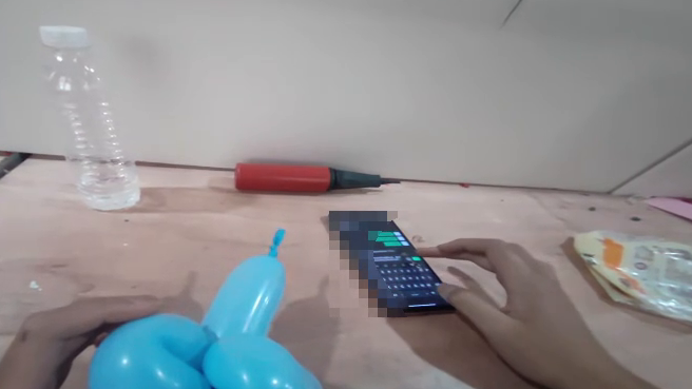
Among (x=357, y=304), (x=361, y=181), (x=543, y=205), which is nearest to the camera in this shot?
(x=357, y=304)

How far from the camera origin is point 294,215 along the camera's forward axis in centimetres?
40.4

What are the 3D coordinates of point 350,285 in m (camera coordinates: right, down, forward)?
(0.002, 0.114, 0.332)

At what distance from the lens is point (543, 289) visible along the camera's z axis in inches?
11.31

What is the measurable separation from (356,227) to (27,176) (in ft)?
1.357

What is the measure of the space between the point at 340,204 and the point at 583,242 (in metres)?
0.294

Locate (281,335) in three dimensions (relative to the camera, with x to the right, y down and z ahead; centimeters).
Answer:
(-5.0, 14.7, 26.0)

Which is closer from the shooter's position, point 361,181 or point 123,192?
point 123,192

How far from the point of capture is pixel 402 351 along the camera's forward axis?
279 millimetres

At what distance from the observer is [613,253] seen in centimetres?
47.4

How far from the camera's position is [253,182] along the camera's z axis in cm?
41.4

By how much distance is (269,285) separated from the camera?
0.211 meters

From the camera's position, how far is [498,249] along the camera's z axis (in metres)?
0.312

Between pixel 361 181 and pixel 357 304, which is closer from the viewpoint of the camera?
pixel 357 304

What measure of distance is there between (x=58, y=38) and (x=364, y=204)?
0.381 meters

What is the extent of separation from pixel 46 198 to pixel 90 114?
16.5cm

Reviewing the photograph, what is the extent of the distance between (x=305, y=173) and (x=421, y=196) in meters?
0.185

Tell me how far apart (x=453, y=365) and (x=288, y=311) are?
0.132m

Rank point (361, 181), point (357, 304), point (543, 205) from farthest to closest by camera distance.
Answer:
1. point (543, 205)
2. point (361, 181)
3. point (357, 304)

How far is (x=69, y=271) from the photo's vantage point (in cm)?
24.7

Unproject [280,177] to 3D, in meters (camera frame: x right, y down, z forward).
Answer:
(-0.082, -0.028, 0.423)

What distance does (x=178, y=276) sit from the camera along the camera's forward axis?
0.897 ft

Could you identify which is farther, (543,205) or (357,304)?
(543,205)
